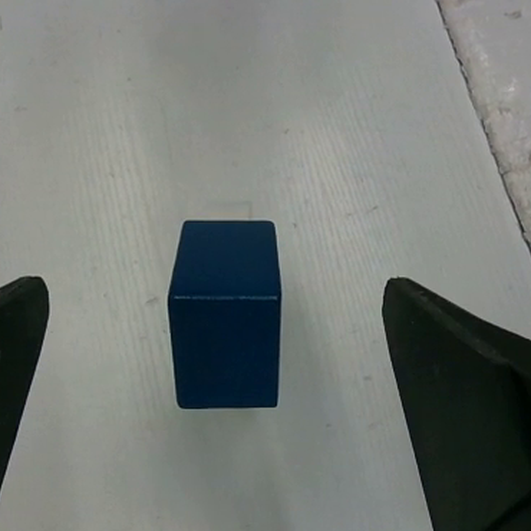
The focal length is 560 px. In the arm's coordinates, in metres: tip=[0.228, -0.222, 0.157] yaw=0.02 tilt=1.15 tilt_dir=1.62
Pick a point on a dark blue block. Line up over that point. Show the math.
Dark blue block: at (226, 284)
Going straight down, the gripper lands at: (217, 333)
Error right in the picture ≈ 0.003 m
Error up in the picture ≈ 0.014 m
Picture right, in the arm's axes = (cos(yaw), sin(yaw)) = (cos(0.02), sin(0.02)) = (1.000, 0.020)
Picture up, in the arm's axes = (-sin(yaw), cos(yaw)) = (-0.020, 1.000)
Move = error right × picture right + error up × picture up = 0.003 × (1.000, 0.020) + 0.014 × (-0.020, 1.000) = (0.003, 0.014) m
Goal = tip + move = (0.228, -0.222) + (0.003, 0.014) = (0.231, -0.208) m
Distance to move = √(0.003² + 0.014²) = 0.014 m
Lined up before the move (within 0.02 m)? 0.014 < 0.02, so yes
